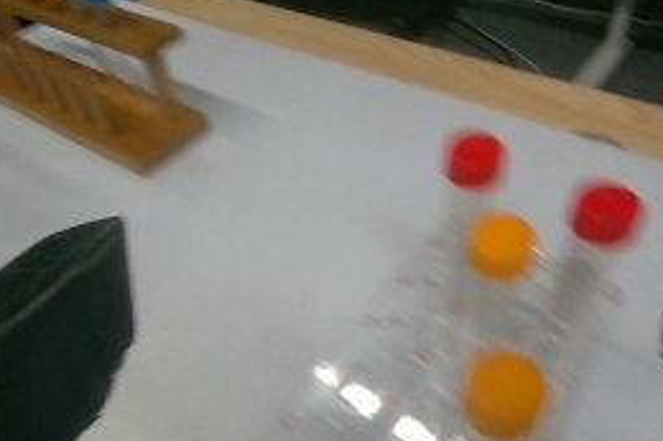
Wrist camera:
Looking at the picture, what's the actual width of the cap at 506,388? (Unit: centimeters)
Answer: 2.0 cm
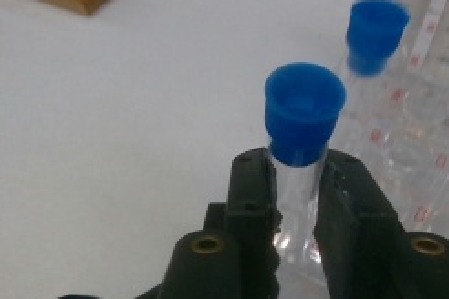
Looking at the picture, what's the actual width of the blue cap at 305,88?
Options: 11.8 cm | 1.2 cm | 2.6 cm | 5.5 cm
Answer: 1.2 cm
